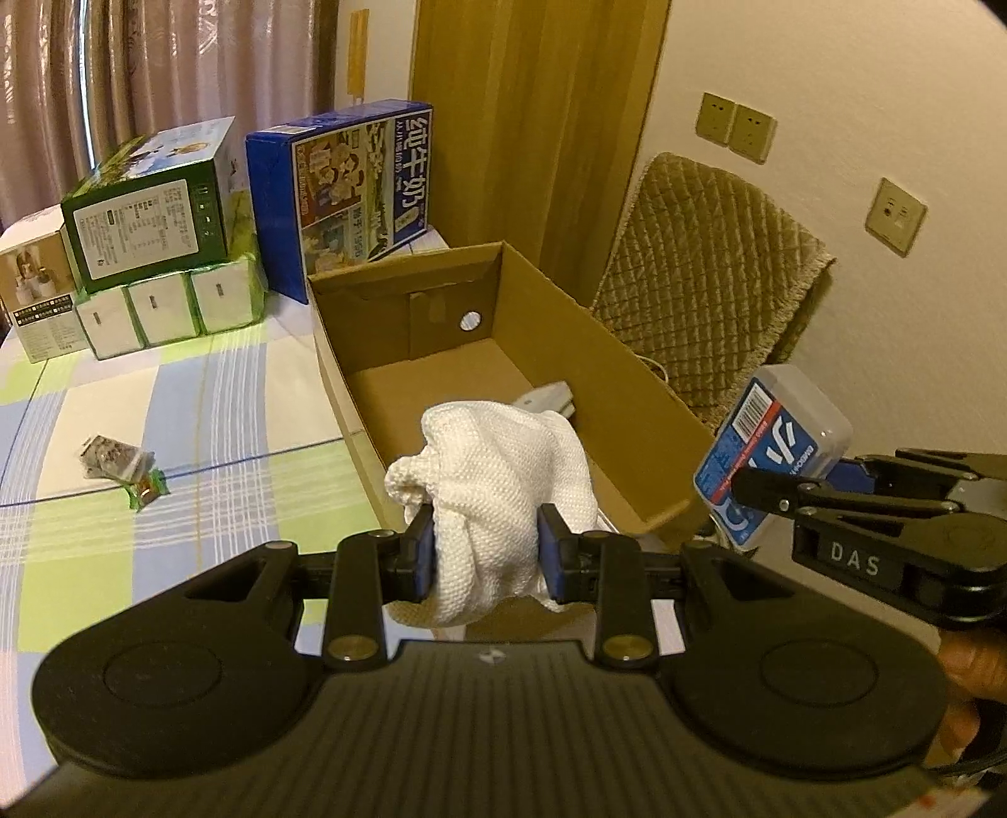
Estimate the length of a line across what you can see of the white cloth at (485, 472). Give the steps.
Real span ≈ 6.7 cm
Edges: (464, 401), (524, 596)
Span in the image = √((524 - 464)² + (596 - 401)²) = 204 px
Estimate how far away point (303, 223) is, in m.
0.517
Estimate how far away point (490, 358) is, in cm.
54.9
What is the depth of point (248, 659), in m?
0.052
